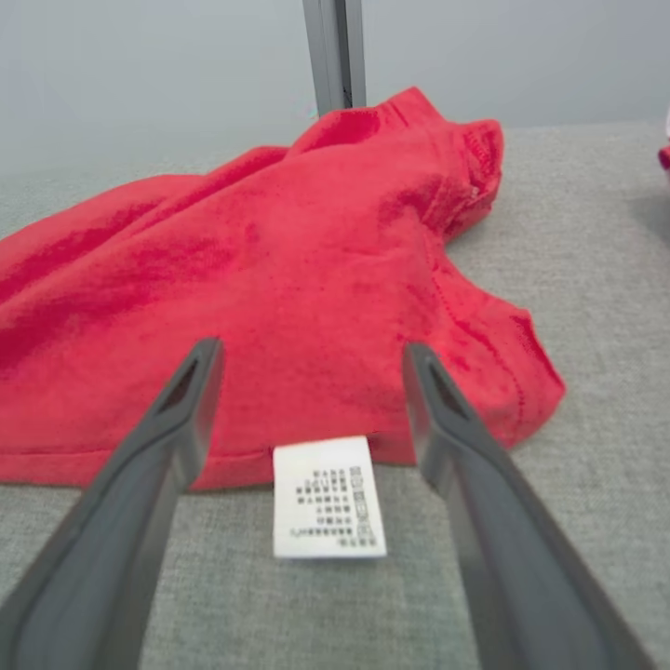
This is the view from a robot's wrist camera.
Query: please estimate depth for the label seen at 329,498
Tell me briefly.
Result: Along the camera's viewing axis, the label seen at 329,498 is 11.4 cm out.
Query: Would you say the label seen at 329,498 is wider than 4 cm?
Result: no
